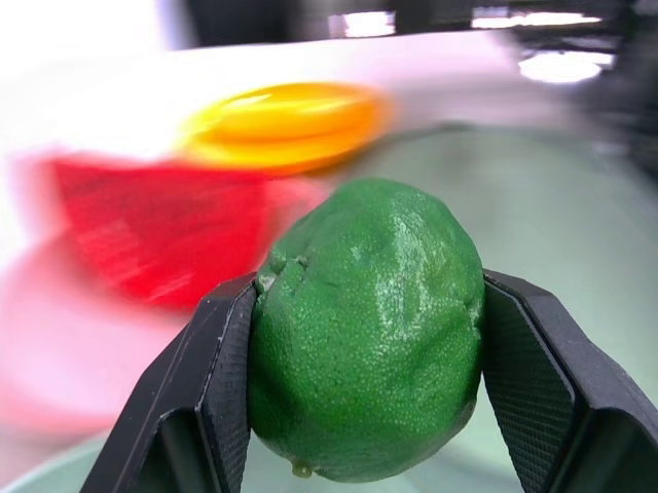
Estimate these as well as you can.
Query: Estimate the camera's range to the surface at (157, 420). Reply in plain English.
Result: The depth of the surface at (157, 420) is 5.8 cm.
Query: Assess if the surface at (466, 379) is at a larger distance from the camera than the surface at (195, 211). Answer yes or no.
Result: No.
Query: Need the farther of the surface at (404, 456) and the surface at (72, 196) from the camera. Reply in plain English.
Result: Between the surface at (404, 456) and the surface at (72, 196), the one lying at greater depth is the surface at (72, 196).
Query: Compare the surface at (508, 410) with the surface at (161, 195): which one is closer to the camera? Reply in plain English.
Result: When the surface at (508, 410) and the surface at (161, 195) are compared by distance to the camera, the closer is the surface at (508, 410).
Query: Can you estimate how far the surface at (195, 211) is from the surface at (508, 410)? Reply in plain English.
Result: The estimated distance from the surface at (195, 211) to the surface at (508, 410) is 17.0 cm.
